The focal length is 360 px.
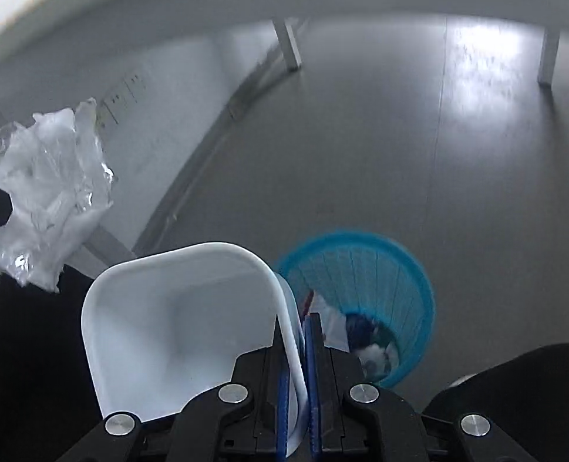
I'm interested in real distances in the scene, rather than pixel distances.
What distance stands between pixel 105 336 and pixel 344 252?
0.510 meters

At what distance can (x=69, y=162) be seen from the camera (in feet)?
0.411

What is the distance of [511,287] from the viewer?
0.673 metres

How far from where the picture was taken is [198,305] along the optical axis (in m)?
0.126

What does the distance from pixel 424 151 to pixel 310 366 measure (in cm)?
99.2

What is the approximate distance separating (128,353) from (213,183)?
1032mm

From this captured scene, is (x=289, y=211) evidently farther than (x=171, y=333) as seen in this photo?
Yes

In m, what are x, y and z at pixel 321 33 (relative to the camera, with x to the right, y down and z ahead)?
(0.175, -0.971, 1.581)

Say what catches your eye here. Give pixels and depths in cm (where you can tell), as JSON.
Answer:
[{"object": "white plastic tub", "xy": [180, 324], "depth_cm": 13.0}, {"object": "blue mesh wastebasket", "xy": [374, 289]}]

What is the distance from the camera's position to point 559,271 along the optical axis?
650 mm

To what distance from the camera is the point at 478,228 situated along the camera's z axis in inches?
30.81

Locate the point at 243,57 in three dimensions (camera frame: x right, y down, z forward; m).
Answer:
(-0.163, -0.674, 1.281)

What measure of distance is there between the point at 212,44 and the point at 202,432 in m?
1.256

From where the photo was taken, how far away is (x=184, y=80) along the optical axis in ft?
3.349

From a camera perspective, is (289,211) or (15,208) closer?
(15,208)

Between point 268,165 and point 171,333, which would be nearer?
point 171,333

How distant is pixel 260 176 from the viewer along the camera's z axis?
1.079 m

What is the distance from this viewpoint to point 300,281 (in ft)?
2.026
